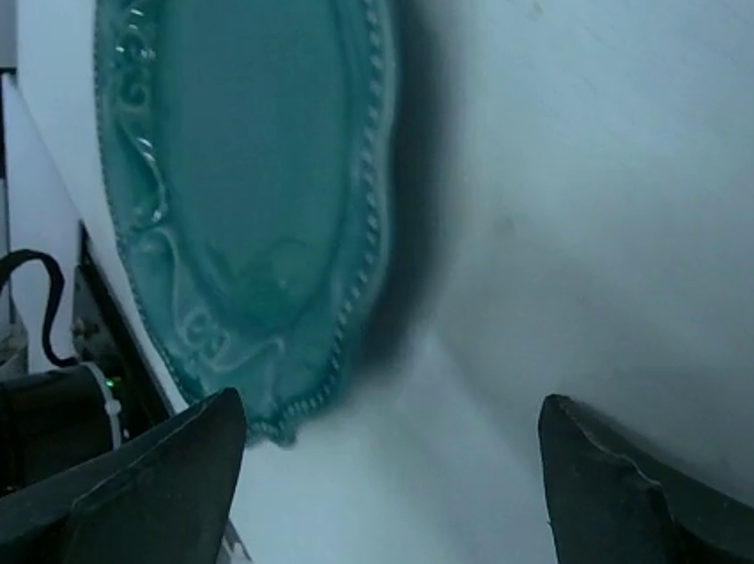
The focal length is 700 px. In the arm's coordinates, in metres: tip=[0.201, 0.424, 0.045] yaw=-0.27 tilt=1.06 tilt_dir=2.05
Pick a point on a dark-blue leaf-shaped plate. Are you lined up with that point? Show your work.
Dark-blue leaf-shaped plate: pixel (245, 57)
Where the gripper would land if lowered straight down: (476, 391)
Offset right in the picture ~ -0.093 m
Offset up in the picture ~ 0.087 m
Picture right, in the arm's axes = (cos(yaw), sin(yaw)) = (cos(-0.27), sin(-0.27)) = (0.964, -0.267)
Picture up, in the arm's axes = (-sin(yaw), cos(yaw)) = (0.267, 0.964)
Move = offset right * picture right + offset up * picture up = -0.093 * (0.964, -0.267) + 0.087 * (0.267, 0.964) = (-0.066, 0.109) m
Goal = tip + move = (0.201, 0.424) + (-0.066, 0.109) = (0.135, 0.533) m
Length of the move = sqrt((-0.066)**2 + 0.109**2) = 0.127 m
Lined up (within 0.02 m)? 0.127 >= 0.02, so no
